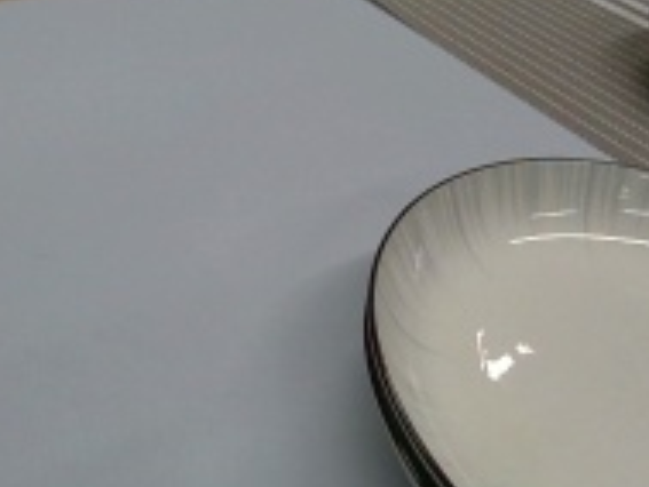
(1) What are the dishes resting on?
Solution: The stacked dishes are on a plain grey-blue surface.
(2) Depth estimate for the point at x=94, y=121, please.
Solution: ~32.7 centimetres
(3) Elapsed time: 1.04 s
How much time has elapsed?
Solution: 1.04 s
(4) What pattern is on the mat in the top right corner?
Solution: It has thin, light parallel stripes on a grey-brown background.
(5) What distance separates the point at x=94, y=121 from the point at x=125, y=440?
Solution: ~17.0 centimetres
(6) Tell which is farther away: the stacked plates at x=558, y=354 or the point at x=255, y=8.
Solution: the point at x=255, y=8
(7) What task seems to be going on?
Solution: It looks like dishes are being handled or set out on a table, though no action is clearly visible.
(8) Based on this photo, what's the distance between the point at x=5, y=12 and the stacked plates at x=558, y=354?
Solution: ~33.3 centimetres
